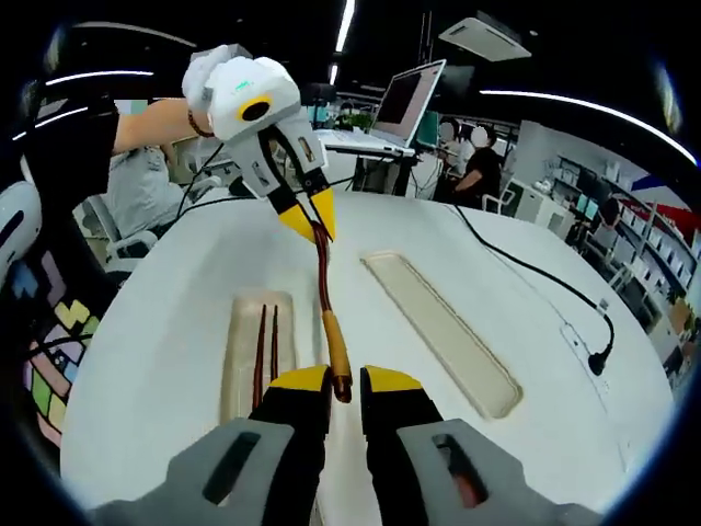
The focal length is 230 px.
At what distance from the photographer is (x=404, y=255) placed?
1.008 feet

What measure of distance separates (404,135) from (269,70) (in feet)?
1.343

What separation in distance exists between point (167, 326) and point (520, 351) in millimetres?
354

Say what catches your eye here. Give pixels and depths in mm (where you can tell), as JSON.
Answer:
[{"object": "plug", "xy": [598, 358]}, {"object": "empty long cream tray", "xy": [438, 329], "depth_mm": 206}, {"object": "spoon", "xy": [324, 279]}, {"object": "monitor", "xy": [408, 96], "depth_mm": 465}]

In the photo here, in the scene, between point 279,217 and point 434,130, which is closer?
point 279,217

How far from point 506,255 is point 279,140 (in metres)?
0.390

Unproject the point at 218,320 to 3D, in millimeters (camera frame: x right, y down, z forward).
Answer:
(-114, 52, 177)

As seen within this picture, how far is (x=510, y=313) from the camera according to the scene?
23.6 cm

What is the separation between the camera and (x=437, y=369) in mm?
168

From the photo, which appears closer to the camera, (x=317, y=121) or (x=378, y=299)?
(x=378, y=299)

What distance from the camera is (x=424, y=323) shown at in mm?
211

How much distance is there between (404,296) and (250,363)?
16.6 cm

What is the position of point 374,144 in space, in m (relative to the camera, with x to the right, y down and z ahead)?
(0.056, -0.253, 0.450)

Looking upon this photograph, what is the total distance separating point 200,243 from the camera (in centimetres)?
26.7

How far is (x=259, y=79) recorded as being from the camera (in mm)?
113

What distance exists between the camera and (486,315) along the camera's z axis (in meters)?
0.230

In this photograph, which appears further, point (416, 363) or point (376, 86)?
point (376, 86)

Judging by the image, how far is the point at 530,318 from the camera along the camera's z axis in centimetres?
23.2
